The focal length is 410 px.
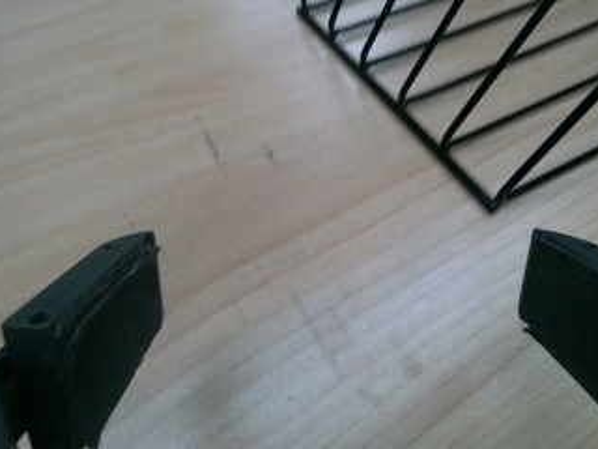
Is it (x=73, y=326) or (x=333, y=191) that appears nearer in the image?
(x=73, y=326)

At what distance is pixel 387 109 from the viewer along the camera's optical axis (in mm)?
188

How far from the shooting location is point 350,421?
4.67 inches

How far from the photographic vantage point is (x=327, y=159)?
0.565ft

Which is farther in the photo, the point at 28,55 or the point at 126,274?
the point at 28,55

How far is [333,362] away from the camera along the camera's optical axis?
0.128 meters

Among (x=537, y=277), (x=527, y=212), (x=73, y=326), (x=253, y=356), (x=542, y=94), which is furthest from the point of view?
(x=542, y=94)

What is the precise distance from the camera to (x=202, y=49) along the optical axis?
21.5cm

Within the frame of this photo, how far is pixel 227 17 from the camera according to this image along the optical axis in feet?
0.757

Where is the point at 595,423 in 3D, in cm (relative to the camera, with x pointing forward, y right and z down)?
(11.7, 8.5, 5.7)

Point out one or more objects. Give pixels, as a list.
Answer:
- rack [479,113]

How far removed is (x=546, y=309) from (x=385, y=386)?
0.056 meters

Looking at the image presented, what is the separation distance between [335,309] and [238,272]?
37mm

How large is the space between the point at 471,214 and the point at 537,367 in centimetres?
5.8

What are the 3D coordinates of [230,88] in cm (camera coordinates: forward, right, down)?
(19.8, -3.4, -6.6)

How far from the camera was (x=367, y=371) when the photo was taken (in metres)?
0.126

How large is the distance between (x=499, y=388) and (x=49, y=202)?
178mm

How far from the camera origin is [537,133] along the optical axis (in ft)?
0.582
